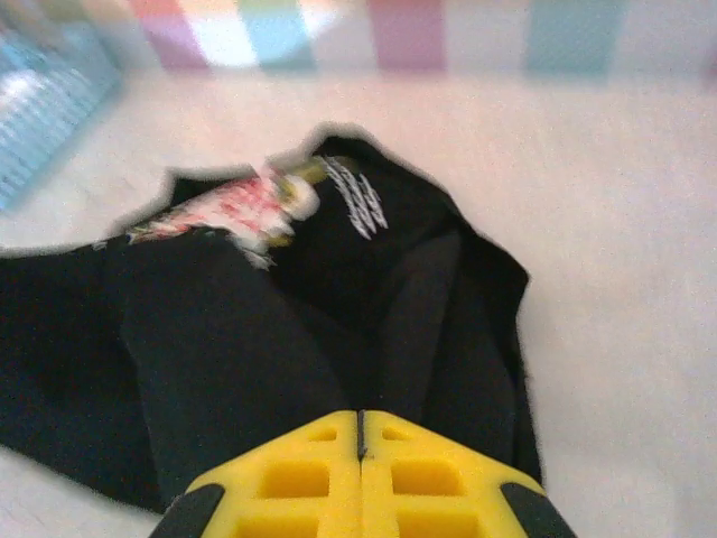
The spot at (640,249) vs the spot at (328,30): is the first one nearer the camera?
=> Yes.
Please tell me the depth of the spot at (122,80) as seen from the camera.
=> Approximately 67.1 centimeters.
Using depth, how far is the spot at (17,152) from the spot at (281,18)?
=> Somewhere around 36.7 centimeters.
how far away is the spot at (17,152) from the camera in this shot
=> It's 53.9 centimeters away.
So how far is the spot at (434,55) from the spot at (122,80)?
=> My estimate is 47.8 centimeters.
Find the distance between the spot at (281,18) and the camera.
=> I'd say 54.3 centimeters.
